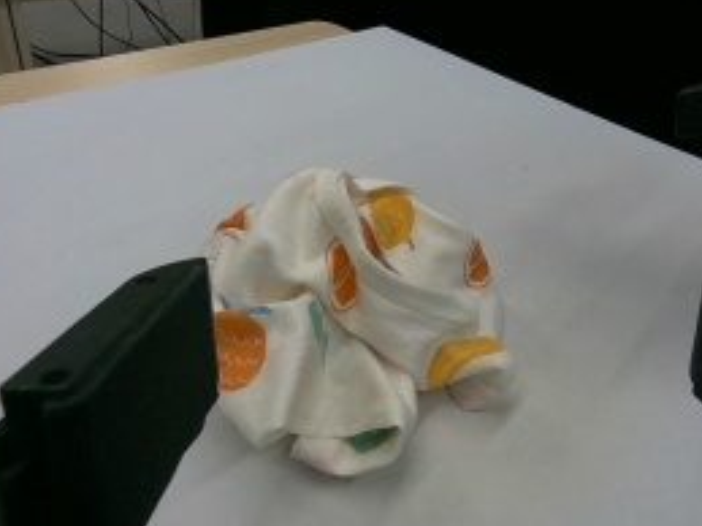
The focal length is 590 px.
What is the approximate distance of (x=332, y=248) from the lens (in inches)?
9.63

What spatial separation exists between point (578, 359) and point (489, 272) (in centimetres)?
6.3

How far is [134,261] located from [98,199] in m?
0.063

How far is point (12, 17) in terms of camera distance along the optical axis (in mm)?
1577

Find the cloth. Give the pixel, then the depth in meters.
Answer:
[359, 313], 0.244 meters

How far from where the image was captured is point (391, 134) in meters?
0.468

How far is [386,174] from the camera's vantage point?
415 millimetres

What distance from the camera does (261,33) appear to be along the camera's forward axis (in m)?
0.675

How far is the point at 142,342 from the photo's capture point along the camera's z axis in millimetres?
68

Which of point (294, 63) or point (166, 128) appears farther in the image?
point (294, 63)

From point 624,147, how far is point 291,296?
0.394 m

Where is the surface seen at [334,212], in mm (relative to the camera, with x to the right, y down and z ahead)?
(-6, -21, 242)

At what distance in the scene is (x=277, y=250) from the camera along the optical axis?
231 mm

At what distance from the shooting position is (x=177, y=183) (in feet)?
1.237

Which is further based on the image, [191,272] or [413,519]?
[413,519]

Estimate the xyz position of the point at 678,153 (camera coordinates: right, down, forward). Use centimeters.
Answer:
(29.7, -9.9, 50.1)

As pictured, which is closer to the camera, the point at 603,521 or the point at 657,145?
the point at 603,521

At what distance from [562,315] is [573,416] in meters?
0.069
